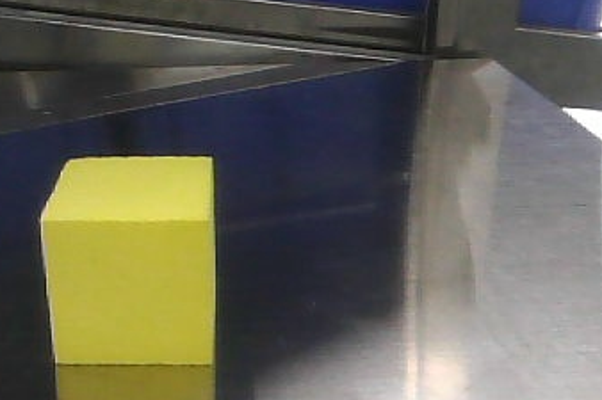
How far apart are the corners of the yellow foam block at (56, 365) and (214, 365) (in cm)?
5.9
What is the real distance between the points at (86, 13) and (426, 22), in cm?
29.4
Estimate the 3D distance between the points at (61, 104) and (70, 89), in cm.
1.5
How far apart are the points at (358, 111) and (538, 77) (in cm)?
16.4
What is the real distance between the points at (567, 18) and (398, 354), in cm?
59.6
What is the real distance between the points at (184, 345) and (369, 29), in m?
0.519
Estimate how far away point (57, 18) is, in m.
0.744
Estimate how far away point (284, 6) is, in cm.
77.4
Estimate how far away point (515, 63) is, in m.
0.791
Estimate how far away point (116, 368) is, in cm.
32.7
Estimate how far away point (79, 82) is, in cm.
73.2
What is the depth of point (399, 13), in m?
0.794
